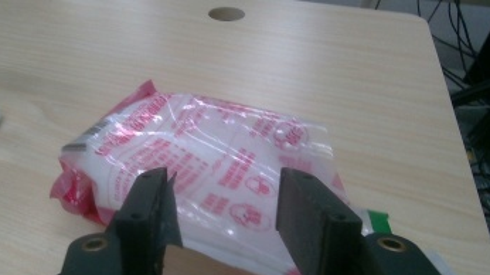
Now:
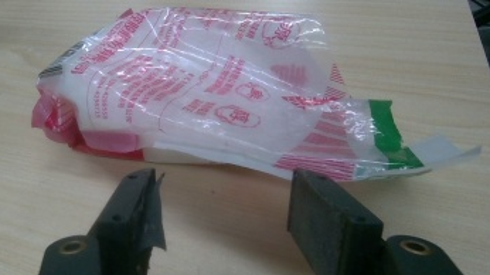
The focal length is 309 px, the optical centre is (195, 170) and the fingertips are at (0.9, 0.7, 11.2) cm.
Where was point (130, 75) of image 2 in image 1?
[150, 161]
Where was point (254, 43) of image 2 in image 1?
[267, 142]
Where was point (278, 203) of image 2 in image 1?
out of view
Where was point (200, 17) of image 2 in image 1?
[218, 108]
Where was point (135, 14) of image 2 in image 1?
[158, 97]
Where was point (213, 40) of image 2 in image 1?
[228, 132]
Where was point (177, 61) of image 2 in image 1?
[193, 148]
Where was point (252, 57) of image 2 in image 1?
[264, 154]
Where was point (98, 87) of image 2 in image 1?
[120, 172]
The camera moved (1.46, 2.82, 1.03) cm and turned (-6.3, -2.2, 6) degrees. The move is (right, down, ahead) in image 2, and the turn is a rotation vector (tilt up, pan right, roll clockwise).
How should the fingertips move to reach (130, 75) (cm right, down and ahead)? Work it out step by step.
In image 1: (150, 161)
Lens distortion: small
Corrected for the turn = (150, 161) rotated by (6.3, 2.2, -6) degrees = (159, 131)
Shift in y = 131 - 75 = 56 px
Pixels from centre = 131 - 170 = -39 px
Depth = (focal length * move down - pixels from centre * move ahead) / shift = (309 * 2.82 - (-39) * 1.03) / 56 = (871.38 - (-40.17)) / 56 = 911.55 / 56 = 16.3 cm
Right of the camera = (x - centre x) * depth / focal length = (130 - 195) * 16.3 / 309 = -3.4 cm
Down from the camera = (y - centre y) * depth / focal length = (75 - 170) * 16.3 / 309 = -5.0 cm
From the fingertips = (right, down, depth) - fingertips = (-3.4, -5.0, 16.3) - (0.9, 0.7, 11.2) = (-4.3, -5.7, 5.1) cm
Would closing now pinch that exact spot? no
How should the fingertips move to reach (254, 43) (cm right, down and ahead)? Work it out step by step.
In image 1: (267, 142)
Lens distortion: small
Corrected for the turn = (267, 142) rotated by (6.3, 2.2, -6) degrees = (276, 99)
Shift in y = 99 - 43 = 56 px
Pixels from centre = 99 - 170 = -71 px
Depth = (focal length * move down - pixels from centre * move ahead) / shift = (309 * 2.82 - (-71) * 1.03) / 56 = (871.38 - (-73.13)) / 56 = 944.51 / 56 = 16.9 cm
Right of the camera = (x - centre x) * depth / focal length = (254 - 195) * 16.9 / 309 = 3.2 cm
Down from the camera = (y - centre y) * depth / focal length = (43 - 170) * 16.9 / 309 = -6.9 cm
From the fingertips = (right, down, depth) - fingertips = (3.2, -6.9, 16.9) - (0.9, 0.7, 11.2) = (2.3, -7.6, 5.7) cm
Would closing now pinch that exact spot? no
